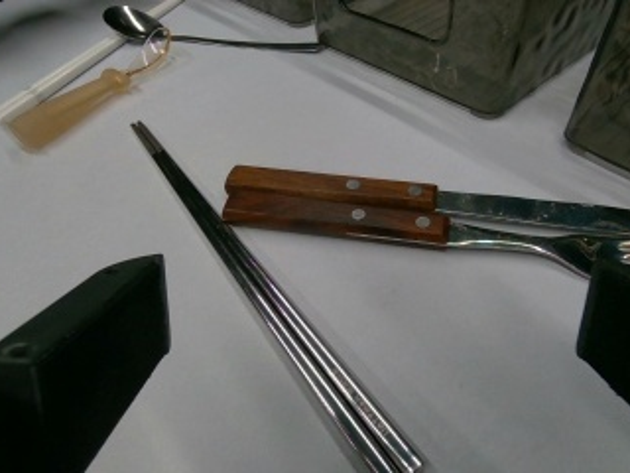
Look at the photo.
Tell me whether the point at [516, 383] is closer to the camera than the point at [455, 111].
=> yes
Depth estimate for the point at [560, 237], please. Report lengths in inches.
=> 6.5
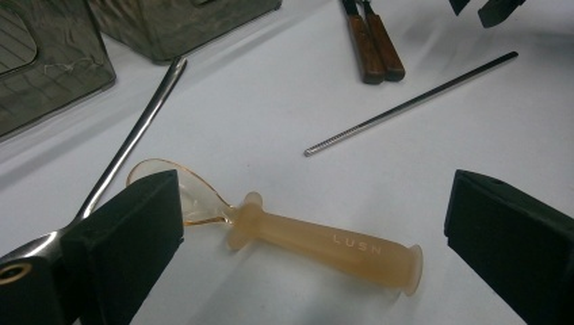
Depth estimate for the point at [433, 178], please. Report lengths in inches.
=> 6.7
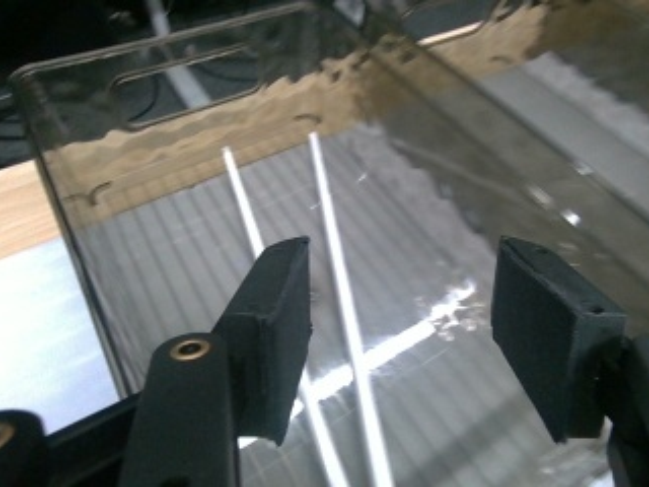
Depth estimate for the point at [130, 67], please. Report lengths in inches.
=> 9.1
